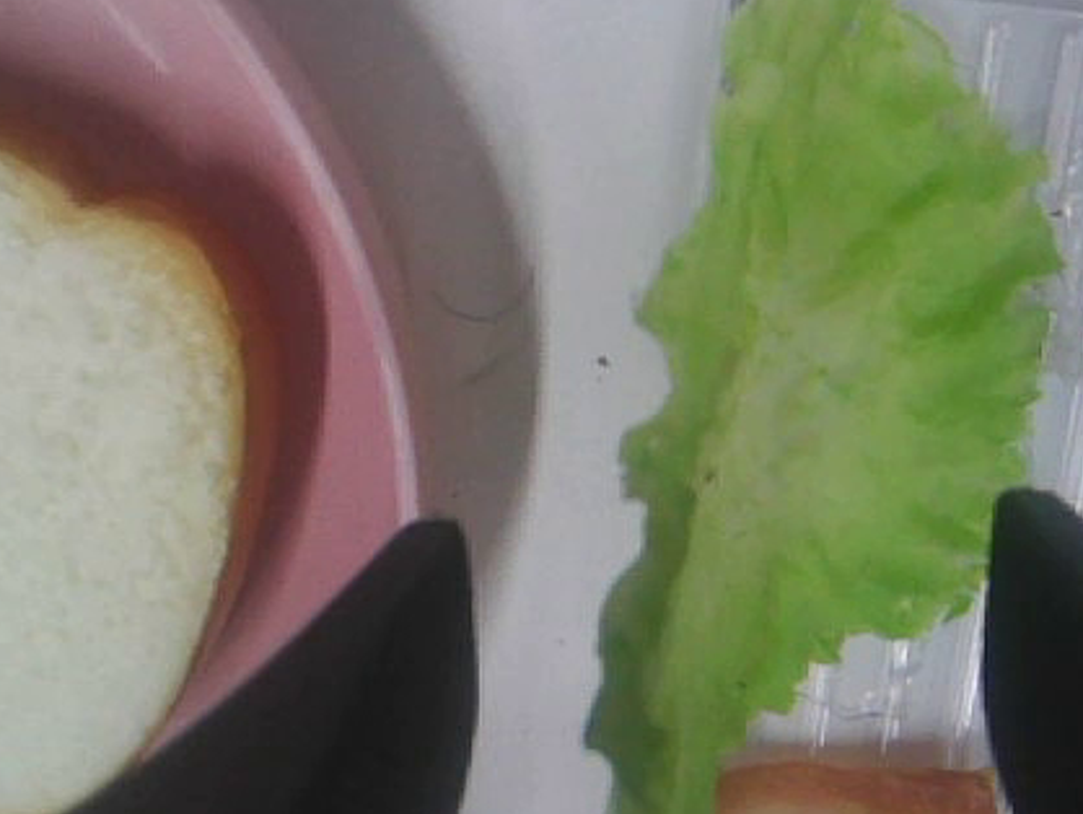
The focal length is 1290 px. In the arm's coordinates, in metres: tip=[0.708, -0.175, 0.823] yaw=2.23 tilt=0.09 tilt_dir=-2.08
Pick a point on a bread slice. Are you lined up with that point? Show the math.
Bread slice: at (58, 335)
Spot straight below the gripper: (711, 434)
Gap right in the image ≈ -0.084 m
Gap up in the image ≈ 0.007 m
Image right, in the arm's axes = (cos(yaw), sin(yaw)) = (cos(2.23), sin(2.23)) = (-0.612, 0.790)
Image up, in the arm's axes = (-sin(yaw), cos(yaw)) = (-0.790, -0.612)
Move = gap right × image right + gap up × image up = -0.084 × (-0.612, 0.790) + 0.007 × (-0.790, -0.612) = (0.046, -0.071) m
Goal = tip + move = (0.708, -0.175) + (0.046, -0.071) = (0.754, -0.246) m
Length of the move = √(0.046² + (-0.071)²) = 0.085 m
Lined up (within 0.02 m)? 0.085 ≥ 0.02, so no
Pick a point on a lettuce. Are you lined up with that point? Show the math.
Lettuce: at (845, 317)
Spot straight below the gripper: (711, 434)
Gap right in the image ≈ 0.019 m
Gap up in the image ≈ 0.007 m
Image right, in the arm's axes = (cos(yaw), sin(yaw)) = (cos(2.23), sin(2.23)) = (-0.612, 0.790)
Image up, in the arm's axes = (-sin(yaw), cos(yaw)) = (-0.790, -0.612)
Move = gap right × image right + gap up × image up = 0.019 × (-0.612, 0.790) + 0.007 × (-0.790, -0.612) = (-0.017, 0.011) m
Goal = tip + move = (0.708, -0.175) + (-0.017, 0.011) = (0.691, -0.164) m
Length of the move = √((-0.017)² + 0.011²) = 0.02025 m
Lined up (within 0.02 m)? 0.02025 ≥ 0.02, so no
